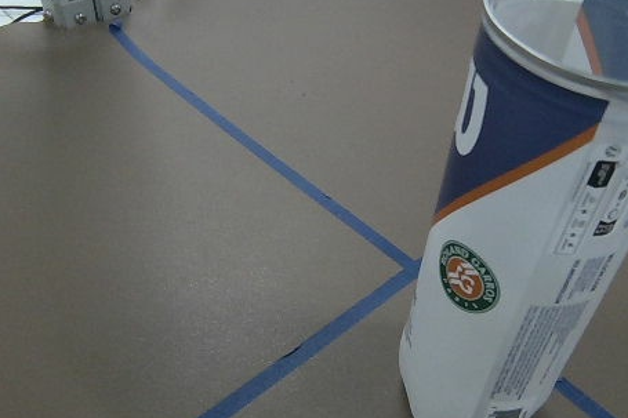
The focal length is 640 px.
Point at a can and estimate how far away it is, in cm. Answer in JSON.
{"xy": [614, 94], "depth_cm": 16.6}
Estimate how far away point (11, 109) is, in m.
0.462
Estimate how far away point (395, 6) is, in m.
0.652
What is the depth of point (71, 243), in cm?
37.9
